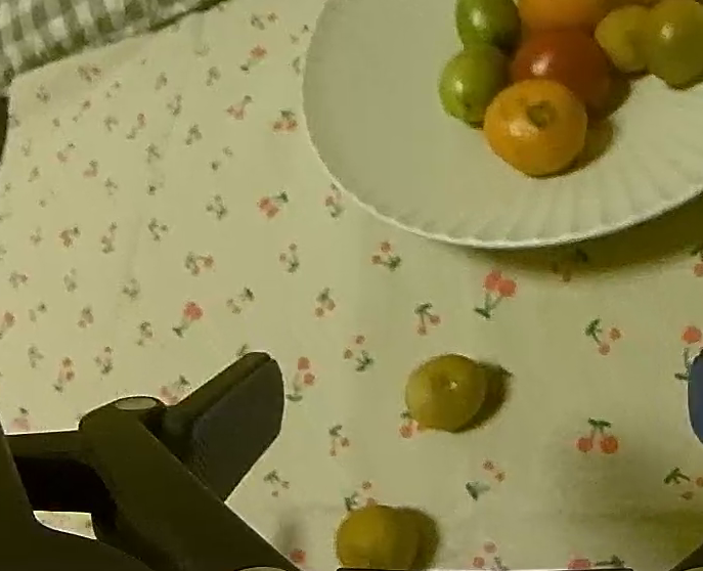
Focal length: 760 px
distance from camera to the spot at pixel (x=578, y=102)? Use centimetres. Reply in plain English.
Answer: The spot at pixel (x=578, y=102) is at a depth of 25 centimetres.
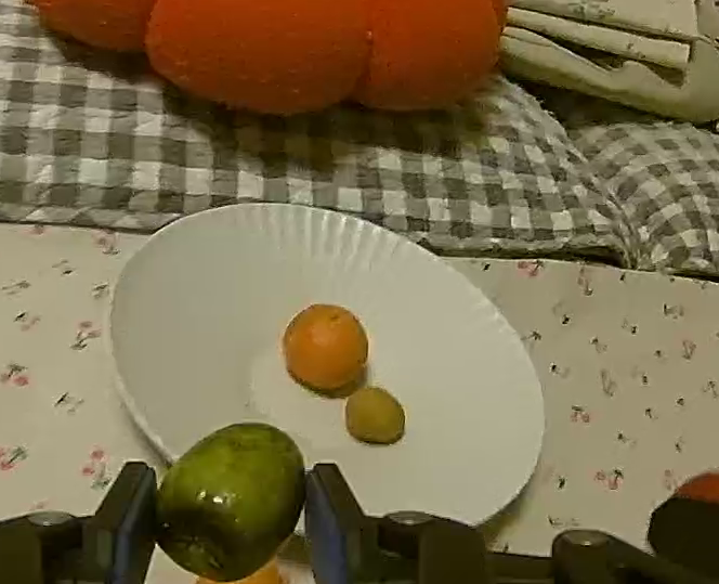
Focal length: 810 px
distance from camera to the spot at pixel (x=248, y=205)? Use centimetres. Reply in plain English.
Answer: The spot at pixel (x=248, y=205) is at a depth of 43 centimetres.
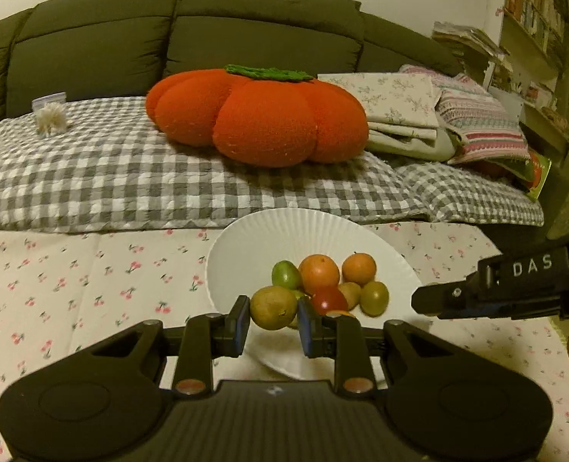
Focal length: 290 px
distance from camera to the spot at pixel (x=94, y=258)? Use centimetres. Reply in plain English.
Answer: The spot at pixel (x=94, y=258) is at a depth of 26 centimetres.
